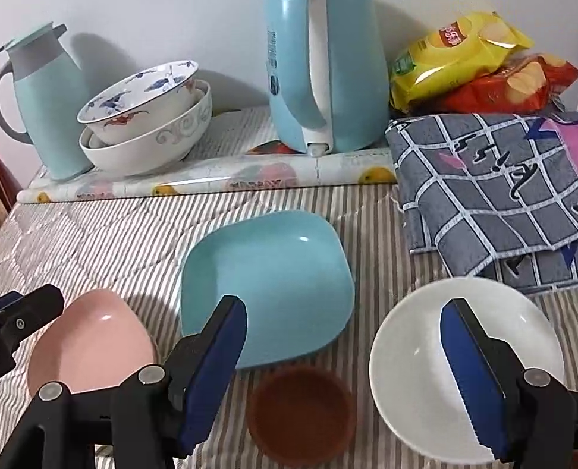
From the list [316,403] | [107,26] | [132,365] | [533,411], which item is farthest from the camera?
[107,26]

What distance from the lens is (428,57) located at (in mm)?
370

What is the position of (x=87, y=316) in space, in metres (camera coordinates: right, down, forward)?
(-0.200, 0.082, 0.316)

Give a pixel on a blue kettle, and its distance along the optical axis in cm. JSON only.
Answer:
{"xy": [330, 60], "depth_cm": 32.9}

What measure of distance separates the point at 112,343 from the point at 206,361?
274 mm

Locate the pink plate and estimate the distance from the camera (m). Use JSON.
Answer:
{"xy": [92, 346], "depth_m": 0.306}

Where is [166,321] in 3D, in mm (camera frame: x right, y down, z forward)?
(-114, 81, 320)

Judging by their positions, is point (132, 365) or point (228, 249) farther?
point (228, 249)

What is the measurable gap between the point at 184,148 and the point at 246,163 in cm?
9.3

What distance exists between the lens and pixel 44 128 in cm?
45.0

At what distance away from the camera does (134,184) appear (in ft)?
1.411

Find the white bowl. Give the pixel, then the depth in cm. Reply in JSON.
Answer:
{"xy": [419, 370], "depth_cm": 22.1}

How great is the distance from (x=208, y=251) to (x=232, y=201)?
8.5cm

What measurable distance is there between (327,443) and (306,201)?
241 mm

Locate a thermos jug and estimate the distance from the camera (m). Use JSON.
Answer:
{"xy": [44, 102], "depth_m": 0.427}

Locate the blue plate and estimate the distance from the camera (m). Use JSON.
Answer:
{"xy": [276, 274], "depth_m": 0.320}

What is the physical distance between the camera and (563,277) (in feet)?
0.821

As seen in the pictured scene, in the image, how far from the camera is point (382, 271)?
1.009 feet

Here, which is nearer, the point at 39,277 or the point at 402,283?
the point at 402,283

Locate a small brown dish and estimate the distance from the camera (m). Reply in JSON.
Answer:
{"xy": [303, 417], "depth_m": 0.231}

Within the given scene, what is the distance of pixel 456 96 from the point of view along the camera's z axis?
36.9 cm

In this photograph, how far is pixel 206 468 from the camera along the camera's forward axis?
0.228m

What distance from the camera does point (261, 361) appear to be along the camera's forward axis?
246mm
